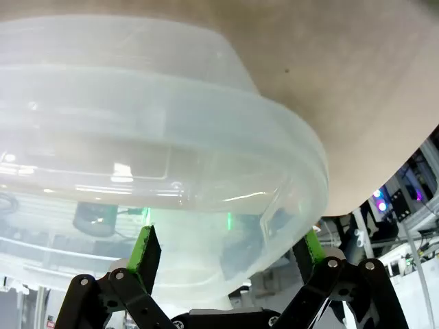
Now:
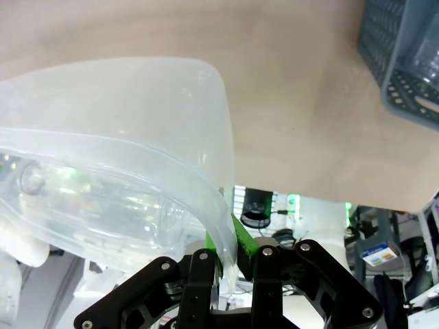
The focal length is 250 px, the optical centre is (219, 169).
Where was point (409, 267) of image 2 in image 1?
[336, 233]
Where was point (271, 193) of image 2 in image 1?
hidden
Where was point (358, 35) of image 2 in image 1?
out of view
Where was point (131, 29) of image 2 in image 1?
out of view
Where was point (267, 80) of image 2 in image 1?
out of view
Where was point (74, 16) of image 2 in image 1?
out of view
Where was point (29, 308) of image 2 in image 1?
out of view
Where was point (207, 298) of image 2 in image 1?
on the gripper
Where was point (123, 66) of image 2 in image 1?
out of view
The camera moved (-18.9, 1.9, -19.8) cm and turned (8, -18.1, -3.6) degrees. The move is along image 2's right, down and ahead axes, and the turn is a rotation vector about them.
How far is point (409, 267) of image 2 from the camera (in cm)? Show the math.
Match in image 1: (336, 233)
Lens distortion: too large to triangulate
Depth by eye ≈ 185.3 cm
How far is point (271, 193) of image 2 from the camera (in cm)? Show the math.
Match in image 1: hidden, so can't triangulate
Depth by eye ≈ 63.1 cm
